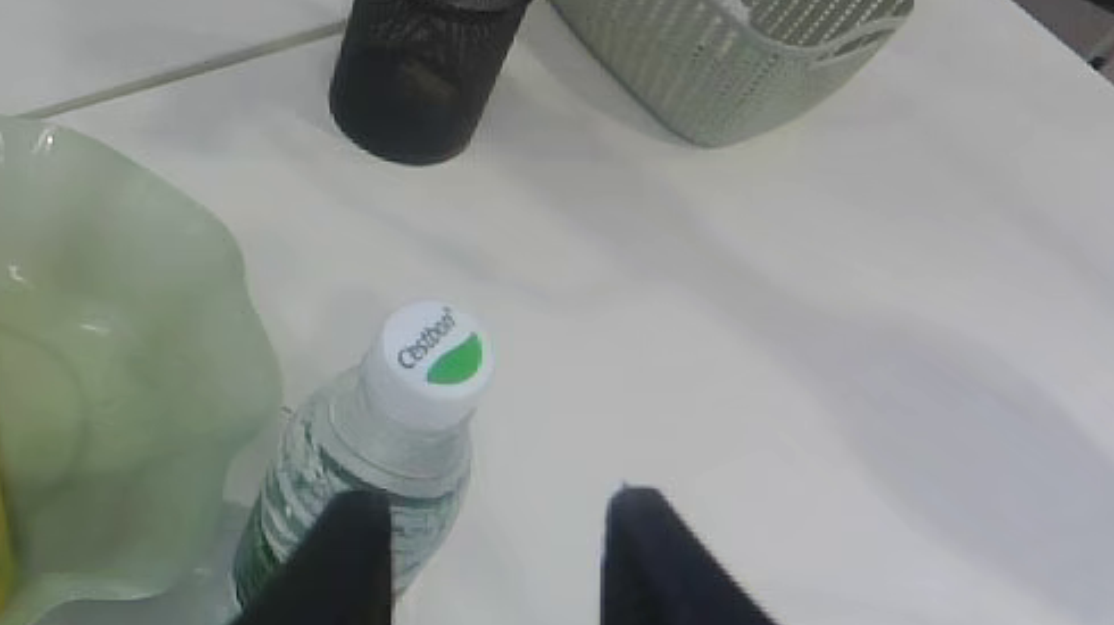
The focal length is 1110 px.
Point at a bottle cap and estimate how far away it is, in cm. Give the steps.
Position in the image: (428, 360)
Edge pixels: (396, 422), (460, 315)
Apparent size = sqrt((460 - 396)^2 + (422 - 315)^2) = 125 px
Actual size ≈ 3.3 cm
Depth = focal length * actual size / apparent size = 1110 * 3.3 / 125 = 29.3 cm
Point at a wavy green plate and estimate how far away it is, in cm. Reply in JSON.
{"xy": [130, 371], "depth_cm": 44.7}
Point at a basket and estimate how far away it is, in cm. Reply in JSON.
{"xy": [717, 76], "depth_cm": 60.9}
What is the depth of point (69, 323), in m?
0.450
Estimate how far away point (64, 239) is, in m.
0.450
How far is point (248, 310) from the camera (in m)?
0.435
